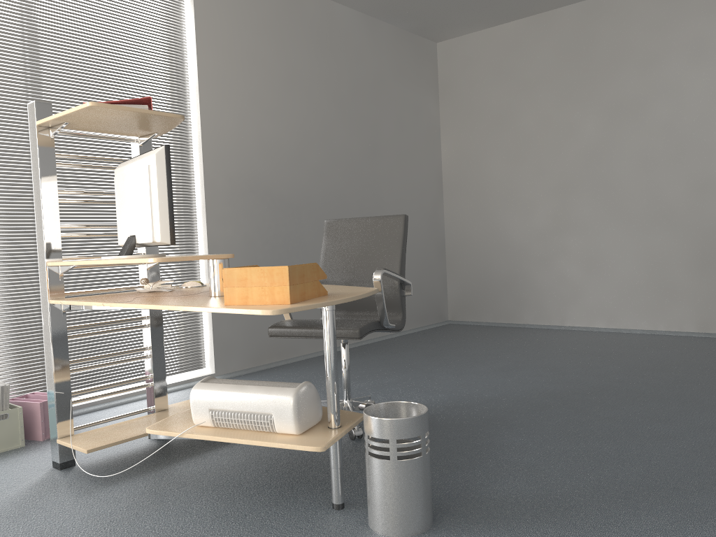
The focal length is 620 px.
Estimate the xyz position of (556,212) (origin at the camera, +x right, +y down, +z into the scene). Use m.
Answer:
(1.88, -0.53, 5.87)

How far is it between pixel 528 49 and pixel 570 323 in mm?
2648

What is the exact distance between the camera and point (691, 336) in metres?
5.15

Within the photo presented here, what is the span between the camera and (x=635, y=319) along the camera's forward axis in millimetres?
5476

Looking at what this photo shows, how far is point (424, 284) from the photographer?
6352mm

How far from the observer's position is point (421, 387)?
12.6ft

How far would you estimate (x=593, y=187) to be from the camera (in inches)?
222

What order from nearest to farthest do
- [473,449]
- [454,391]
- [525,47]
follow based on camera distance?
1. [473,449]
2. [454,391]
3. [525,47]

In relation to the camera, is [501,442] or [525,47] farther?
[525,47]

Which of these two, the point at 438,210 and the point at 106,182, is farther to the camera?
the point at 438,210

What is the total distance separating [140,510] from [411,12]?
193 inches

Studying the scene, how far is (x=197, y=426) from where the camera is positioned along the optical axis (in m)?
2.21

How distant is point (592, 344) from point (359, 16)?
3.49 metres

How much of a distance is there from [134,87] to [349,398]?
2.43m

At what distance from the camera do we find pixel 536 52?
5897 millimetres

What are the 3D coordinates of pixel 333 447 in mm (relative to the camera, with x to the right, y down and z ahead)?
(-82, 606, 2104)

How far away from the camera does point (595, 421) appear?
2961 mm

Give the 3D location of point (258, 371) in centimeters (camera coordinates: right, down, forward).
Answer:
(-73, 76, 456)

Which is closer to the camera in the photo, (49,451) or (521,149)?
(49,451)

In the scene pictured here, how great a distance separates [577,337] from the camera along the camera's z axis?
17.7 ft

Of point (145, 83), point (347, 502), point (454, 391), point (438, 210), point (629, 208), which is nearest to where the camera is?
point (347, 502)

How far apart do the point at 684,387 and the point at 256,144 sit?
3261mm

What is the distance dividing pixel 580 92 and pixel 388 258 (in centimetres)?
346
